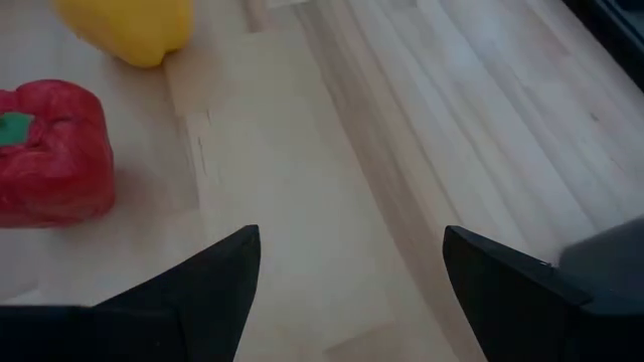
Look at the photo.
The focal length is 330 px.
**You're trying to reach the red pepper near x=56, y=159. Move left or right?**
My answer: left.

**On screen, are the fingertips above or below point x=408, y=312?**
In the picture, the fingertips are above point x=408, y=312.

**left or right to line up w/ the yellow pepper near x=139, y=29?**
Left, as far as I can tell.

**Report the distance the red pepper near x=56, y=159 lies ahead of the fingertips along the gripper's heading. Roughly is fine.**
4 centimetres more.

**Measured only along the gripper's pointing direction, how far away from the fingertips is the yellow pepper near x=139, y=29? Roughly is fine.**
13 centimetres from the fingertips.

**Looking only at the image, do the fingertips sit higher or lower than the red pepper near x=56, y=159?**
The fingertips are lower in the image.

